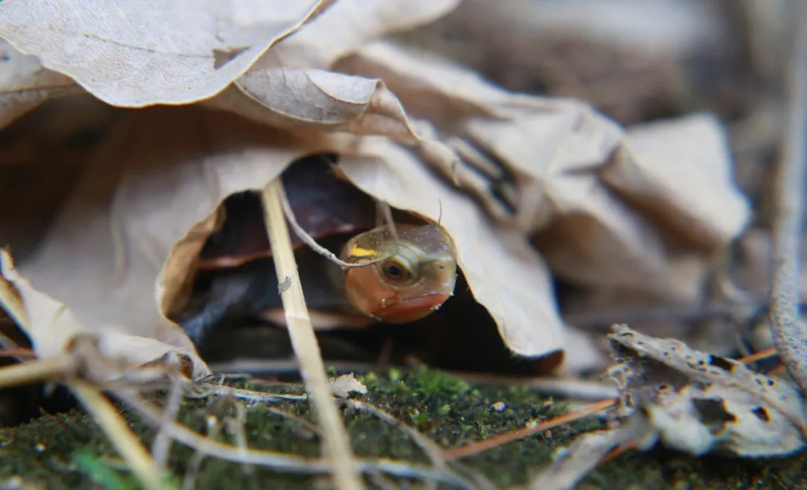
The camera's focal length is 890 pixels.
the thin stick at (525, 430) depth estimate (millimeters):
175
